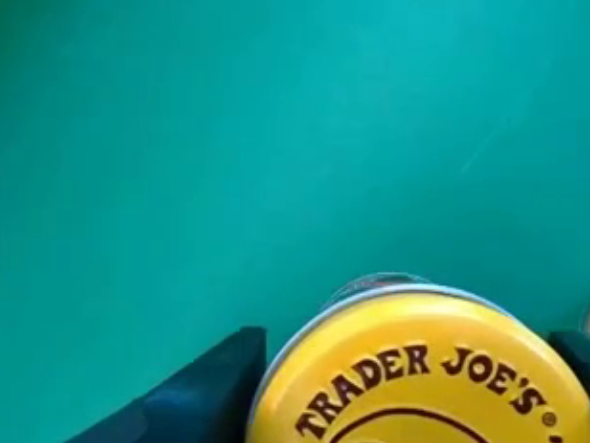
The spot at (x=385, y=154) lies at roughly 190mm from the camera.
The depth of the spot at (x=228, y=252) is 195mm.
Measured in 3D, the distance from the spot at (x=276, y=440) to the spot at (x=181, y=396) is 14mm.
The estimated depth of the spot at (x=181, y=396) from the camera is 78mm.
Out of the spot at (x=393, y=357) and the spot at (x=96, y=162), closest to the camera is the spot at (x=393, y=357).
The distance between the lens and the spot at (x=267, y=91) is 196mm.
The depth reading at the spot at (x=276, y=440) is 80mm.
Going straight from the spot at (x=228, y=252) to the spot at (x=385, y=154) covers 57mm.
